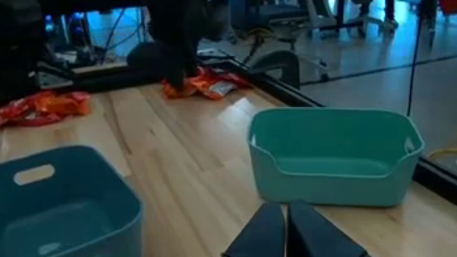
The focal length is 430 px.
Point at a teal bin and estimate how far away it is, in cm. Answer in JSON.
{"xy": [334, 155], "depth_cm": 45.8}
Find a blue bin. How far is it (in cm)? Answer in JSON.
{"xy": [62, 221], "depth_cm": 38.0}
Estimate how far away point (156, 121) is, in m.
0.589
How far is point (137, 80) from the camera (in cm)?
74.1
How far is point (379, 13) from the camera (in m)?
4.276
